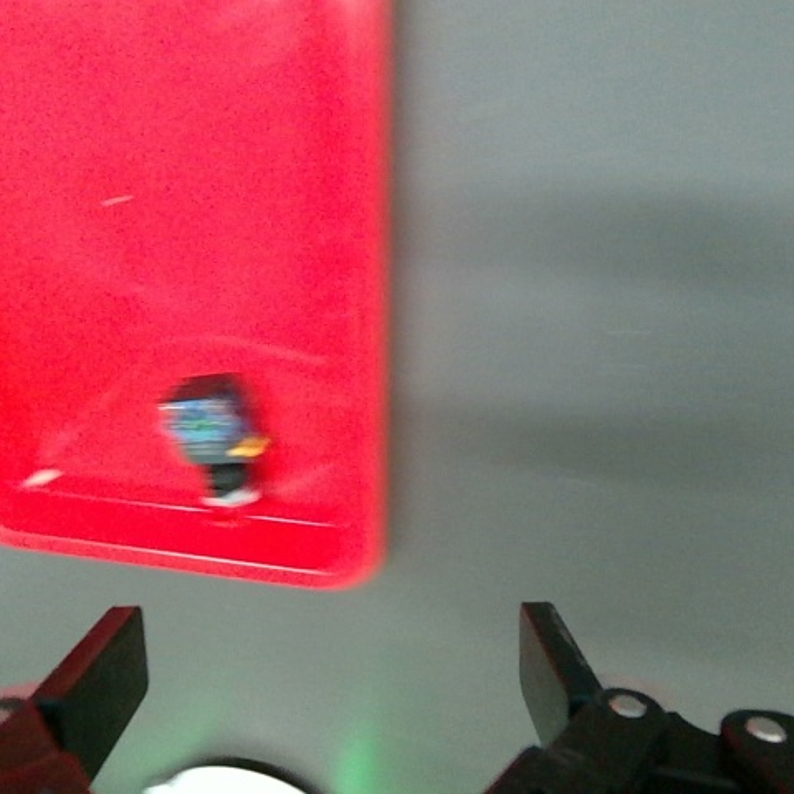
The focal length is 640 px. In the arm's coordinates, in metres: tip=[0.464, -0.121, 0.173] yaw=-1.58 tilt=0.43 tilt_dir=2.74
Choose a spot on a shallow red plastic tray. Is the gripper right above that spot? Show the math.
Shallow red plastic tray: at (90, 167)
Going straight down, the gripper lands at: (415, 360)
Error right in the image: about -0.154 m
Error up in the image: about 0.093 m
Image right, in the arm's axes = (cos(yaw), sin(yaw)) = (cos(-1.58), sin(-1.58)) = (-0.009, -1.000)
Image up, in the arm's axes = (-sin(yaw), cos(yaw)) = (1.000, -0.009)
Move = error right * image right + error up * image up = -0.154 * (-0.009, -1.000) + 0.093 * (1.000, -0.009) = (0.094, 0.153) m
Goal = tip + move = (0.464, -0.121) + (0.094, 0.153) = (0.558, 0.032) m
Length of the move = sqrt(0.094^2 + 0.153^2) = 0.180 m
Lined up (within 0.02 m)? 0.180 >= 0.02, so no
